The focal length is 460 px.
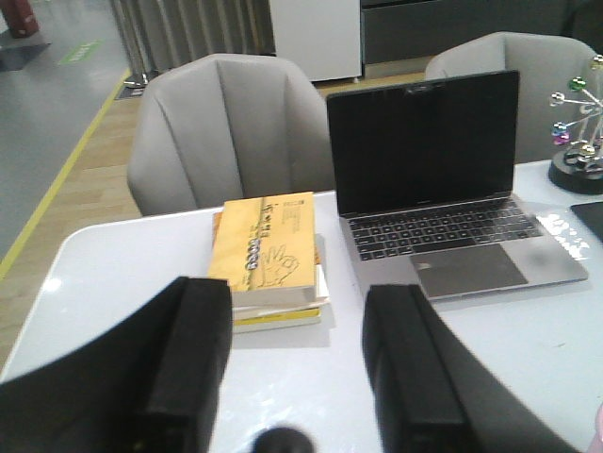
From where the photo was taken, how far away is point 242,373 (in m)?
0.555

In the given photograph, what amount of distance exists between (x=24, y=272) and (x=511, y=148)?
197.5 centimetres

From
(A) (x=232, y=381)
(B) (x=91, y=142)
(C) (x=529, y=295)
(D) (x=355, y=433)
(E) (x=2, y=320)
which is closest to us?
(D) (x=355, y=433)

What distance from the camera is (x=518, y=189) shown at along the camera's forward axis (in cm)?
80.6

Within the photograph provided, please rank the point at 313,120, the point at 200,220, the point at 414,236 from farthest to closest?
the point at 313,120, the point at 200,220, the point at 414,236

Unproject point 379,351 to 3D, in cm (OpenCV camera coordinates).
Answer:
(1.6, 3.0, 9.5)

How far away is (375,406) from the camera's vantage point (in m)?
0.097

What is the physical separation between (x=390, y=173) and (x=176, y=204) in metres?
0.512

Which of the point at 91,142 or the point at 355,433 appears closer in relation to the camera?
the point at 355,433

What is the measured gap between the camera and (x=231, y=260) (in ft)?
2.058

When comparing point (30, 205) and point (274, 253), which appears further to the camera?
point (30, 205)

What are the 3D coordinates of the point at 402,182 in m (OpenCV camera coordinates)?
(0.164, -0.037, 0.756)

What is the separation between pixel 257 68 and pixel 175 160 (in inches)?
10.85

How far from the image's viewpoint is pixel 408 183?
29.84 inches

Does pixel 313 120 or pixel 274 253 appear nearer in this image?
pixel 274 253

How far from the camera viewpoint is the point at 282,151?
3.549ft

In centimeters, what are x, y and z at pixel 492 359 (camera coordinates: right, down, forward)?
(22.0, 17.7, 53.8)

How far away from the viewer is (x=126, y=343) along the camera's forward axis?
82 mm

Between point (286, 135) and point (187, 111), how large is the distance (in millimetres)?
225

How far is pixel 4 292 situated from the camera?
1875 mm

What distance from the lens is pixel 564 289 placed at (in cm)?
61.3

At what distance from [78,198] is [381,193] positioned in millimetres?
2099

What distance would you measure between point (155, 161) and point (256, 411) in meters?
0.625
